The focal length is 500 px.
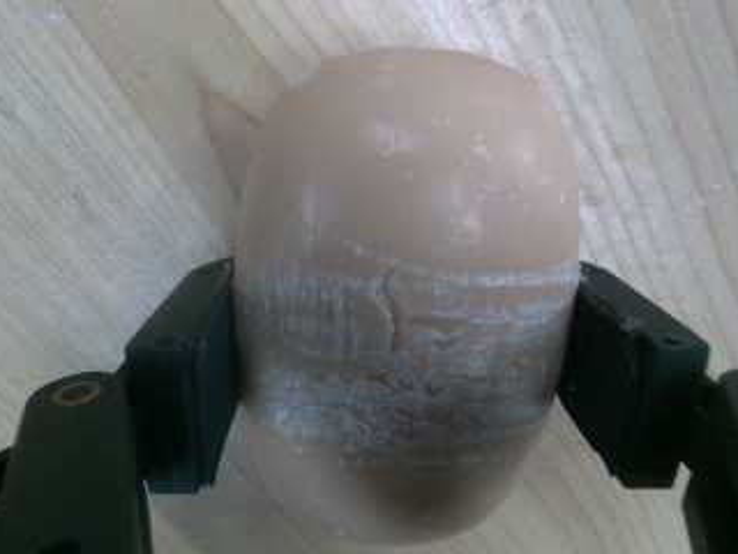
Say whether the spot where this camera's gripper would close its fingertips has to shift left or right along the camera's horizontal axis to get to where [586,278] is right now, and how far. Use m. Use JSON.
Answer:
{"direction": "right", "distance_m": 0.030}

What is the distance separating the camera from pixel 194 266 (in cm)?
10.1

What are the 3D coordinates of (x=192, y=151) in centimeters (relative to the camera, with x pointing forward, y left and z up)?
(9.4, 3.3, 2.4)

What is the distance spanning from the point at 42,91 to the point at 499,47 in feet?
0.274

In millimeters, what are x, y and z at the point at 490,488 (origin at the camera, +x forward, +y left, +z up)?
(81, -20, -34)

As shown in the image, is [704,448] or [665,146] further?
[665,146]

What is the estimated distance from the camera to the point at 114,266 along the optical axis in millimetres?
101

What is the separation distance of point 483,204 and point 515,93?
18 mm

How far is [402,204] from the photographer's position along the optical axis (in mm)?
65

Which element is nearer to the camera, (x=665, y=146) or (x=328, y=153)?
(x=328, y=153)

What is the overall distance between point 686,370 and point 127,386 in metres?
0.074

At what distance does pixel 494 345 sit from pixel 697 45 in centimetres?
6.9

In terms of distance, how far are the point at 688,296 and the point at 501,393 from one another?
58 mm

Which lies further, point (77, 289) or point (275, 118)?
point (77, 289)

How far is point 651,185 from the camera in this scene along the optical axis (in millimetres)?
99

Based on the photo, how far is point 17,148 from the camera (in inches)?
3.68

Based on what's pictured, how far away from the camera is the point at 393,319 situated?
0.225 ft

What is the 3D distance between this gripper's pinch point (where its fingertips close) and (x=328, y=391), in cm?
4.3

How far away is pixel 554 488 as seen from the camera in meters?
0.120

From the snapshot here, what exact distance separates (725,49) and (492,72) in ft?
0.172

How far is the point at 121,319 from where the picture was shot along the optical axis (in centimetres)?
10.4

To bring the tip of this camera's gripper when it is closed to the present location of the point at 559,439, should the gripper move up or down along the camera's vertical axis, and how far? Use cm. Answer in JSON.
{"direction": "down", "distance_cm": 3.1}

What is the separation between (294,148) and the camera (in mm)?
68

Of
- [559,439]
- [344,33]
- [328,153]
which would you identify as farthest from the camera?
[559,439]

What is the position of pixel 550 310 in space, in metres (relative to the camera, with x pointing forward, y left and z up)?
(0.076, -0.027, -0.005)

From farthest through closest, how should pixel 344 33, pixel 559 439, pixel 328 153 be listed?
pixel 559 439 → pixel 344 33 → pixel 328 153

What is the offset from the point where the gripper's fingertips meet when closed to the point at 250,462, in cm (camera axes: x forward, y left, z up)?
(0.4, 3.6, -3.7)
